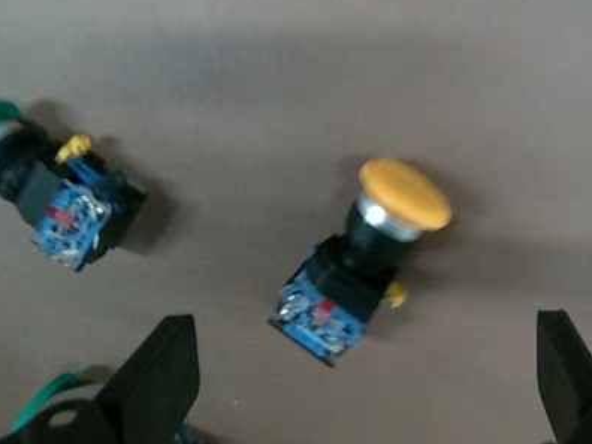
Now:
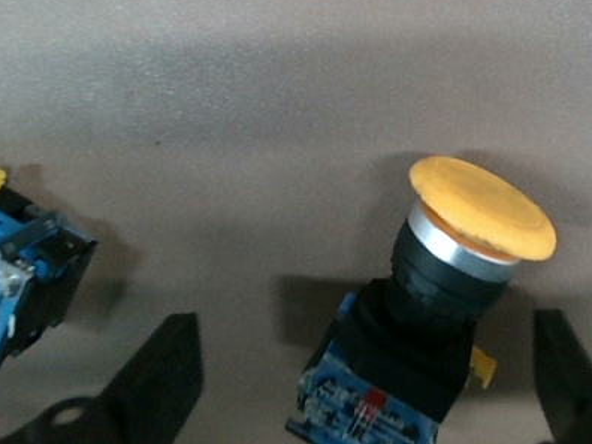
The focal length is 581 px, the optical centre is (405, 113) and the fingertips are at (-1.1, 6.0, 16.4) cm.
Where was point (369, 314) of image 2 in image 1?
[327, 254]
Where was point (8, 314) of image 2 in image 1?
[94, 233]
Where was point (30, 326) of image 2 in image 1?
[101, 245]
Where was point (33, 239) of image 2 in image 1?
[109, 187]
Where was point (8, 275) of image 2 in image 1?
[96, 208]
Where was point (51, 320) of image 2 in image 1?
[111, 243]
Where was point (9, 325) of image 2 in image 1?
[94, 240]
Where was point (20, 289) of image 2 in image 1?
[104, 217]
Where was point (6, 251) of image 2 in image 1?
[95, 192]
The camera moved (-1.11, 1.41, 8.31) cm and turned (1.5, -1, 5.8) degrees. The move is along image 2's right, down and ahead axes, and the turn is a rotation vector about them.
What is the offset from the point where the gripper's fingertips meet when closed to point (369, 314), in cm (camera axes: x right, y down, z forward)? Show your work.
In image 1: (327, 254)
Lens distortion: small
Corrected for the turn = (327, 254) rotated by (-1.5, 1, -5.8) degrees = (352, 277)
Disparity in y = 277 − 314 = -37 px
Pixels from centre = 277 − 113 = 164 px
Depth = (focal length × move down − pixels from centre × move ahead) / disparity = (581 × 1.41 − 164 × 8.31) / (-37) = (819.21 − 1362.84) / (-37) = -543.63 / (-37) = 14.7 cm
Right of the camera = (x − centre x) × depth / focal length = (369 − 405) × 14.7 / 581 = -0.9 cm
Down from the camera = (y − centre y) × depth / focal length = (314 − 113) × 14.7 / 581 = 5.1 cm
Offset = (right, down, depth) − fingertips = (-0.9, 5.1, 14.7) − (-1.1, 6.0, 16.4) = (0.2, -0.9, -1.7) cm
Would closing now pinch that exact spot? maybe
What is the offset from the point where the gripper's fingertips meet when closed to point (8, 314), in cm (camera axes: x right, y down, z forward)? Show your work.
In image 1: (94, 233)
Lens distortion: small
Corrected for the turn = (94, 233) rotated by (-1.5, 1, -5.8) degrees = (119, 278)
Disparity in x = 119 − 8 = 111 px
Pixels from centre = 119 − 405 = -286 px
Depth = (focal length × move right − pixels from centre × move ahead) / disparity = (581 × (-1.11) − (-286) × 8.31) / 111 = (-644.91 − (-2376.66)) / 111 = 1731.75 / 111 = 15.6 cm
Right of the camera ≈ -10.8 cm
Down from the camera ≈ 5.5 cm
Offset = (right, down, depth) − fingertips = (-10.8, 5.5, 15.6) − (-1.1, 6.0, 16.4) = (-9.7, -0.5, -0.8) cm
Would closing now pinch that exact spot? no
